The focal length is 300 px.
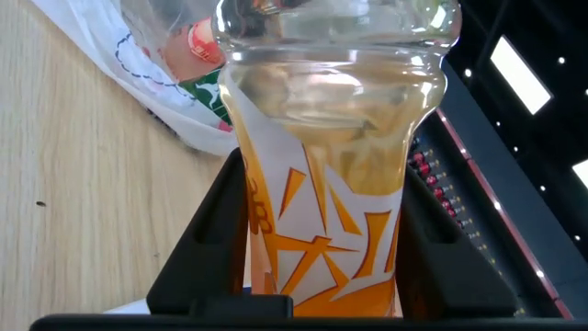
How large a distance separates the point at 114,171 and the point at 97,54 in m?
0.10

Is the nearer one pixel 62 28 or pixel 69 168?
pixel 69 168

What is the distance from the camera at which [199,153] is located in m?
0.34

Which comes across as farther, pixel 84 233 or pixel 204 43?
pixel 204 43

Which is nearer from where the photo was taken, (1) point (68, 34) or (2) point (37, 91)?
(2) point (37, 91)

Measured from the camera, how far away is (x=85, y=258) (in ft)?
0.57

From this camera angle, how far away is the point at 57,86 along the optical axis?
0.675 ft

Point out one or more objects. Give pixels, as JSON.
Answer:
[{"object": "orange-label bottle", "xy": [327, 175]}]

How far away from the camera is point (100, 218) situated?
19.4 cm

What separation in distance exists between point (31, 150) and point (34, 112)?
0.03 metres

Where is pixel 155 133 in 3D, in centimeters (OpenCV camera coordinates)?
(-12.7, -3.1, 28.4)

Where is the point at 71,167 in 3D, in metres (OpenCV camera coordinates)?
(-0.138, 0.000, 0.190)

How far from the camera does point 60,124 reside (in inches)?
7.72

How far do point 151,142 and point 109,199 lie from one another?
79 mm

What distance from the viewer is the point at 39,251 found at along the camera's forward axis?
155 millimetres

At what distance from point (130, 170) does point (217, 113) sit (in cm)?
11.0

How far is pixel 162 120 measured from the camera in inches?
11.85

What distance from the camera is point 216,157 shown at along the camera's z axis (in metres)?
0.38
